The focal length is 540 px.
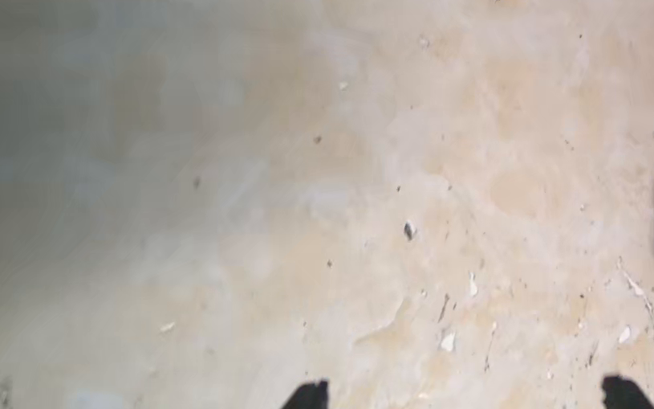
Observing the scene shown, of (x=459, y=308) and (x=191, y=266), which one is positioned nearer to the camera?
(x=191, y=266)

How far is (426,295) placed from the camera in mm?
226

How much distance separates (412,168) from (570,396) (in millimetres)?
125

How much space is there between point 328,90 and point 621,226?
0.571ft

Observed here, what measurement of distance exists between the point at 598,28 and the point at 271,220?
21.0 centimetres

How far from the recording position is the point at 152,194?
0.20 m

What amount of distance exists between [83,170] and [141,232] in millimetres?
24

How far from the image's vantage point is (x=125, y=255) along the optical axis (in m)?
0.19

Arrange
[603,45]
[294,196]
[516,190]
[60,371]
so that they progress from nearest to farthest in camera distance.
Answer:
[60,371]
[294,196]
[516,190]
[603,45]

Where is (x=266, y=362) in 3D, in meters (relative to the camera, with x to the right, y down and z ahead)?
(-0.017, 0.048, 0.205)

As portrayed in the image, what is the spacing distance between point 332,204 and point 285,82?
0.154 feet

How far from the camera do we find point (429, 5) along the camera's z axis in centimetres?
23.8

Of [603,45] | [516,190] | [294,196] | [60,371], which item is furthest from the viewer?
[603,45]

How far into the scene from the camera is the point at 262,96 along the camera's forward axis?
0.688 feet

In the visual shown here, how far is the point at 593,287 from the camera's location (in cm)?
25.7

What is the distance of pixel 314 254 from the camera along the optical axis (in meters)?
0.21

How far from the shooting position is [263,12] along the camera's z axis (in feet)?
0.69

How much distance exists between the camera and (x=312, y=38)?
0.715 ft

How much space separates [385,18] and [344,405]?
0.14 m

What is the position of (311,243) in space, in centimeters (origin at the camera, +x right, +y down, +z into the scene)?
(-0.4, 1.2, 21.2)

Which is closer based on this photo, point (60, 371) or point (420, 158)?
point (60, 371)

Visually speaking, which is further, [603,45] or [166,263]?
[603,45]

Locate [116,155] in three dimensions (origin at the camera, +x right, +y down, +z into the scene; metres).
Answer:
(-0.063, -0.016, 0.194)
